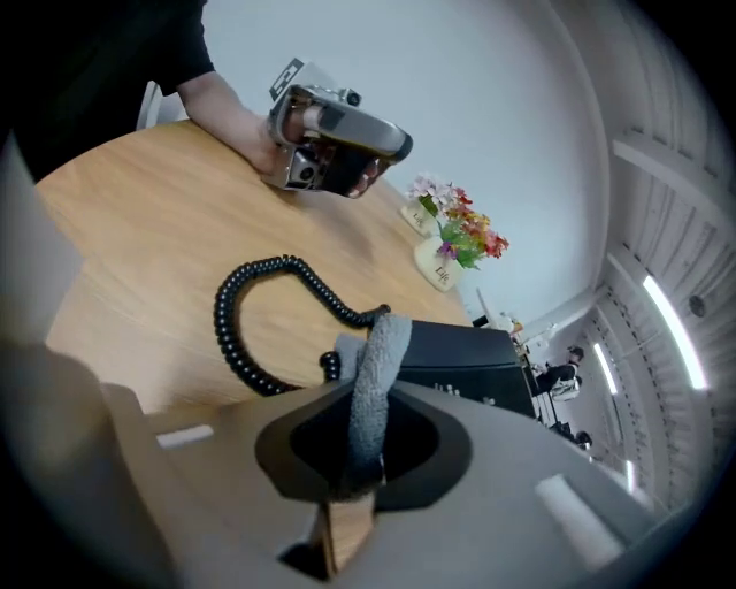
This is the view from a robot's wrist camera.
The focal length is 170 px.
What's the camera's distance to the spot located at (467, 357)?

0.151 m.

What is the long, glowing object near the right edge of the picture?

It is a ceiling light.

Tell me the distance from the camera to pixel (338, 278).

0.188 m.

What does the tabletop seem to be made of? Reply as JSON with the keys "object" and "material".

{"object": "tabletop", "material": "wood"}

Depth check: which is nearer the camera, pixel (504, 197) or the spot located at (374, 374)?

The spot located at (374, 374).

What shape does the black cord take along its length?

Coiled, like a spring

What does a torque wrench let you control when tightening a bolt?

How much turning force is applied

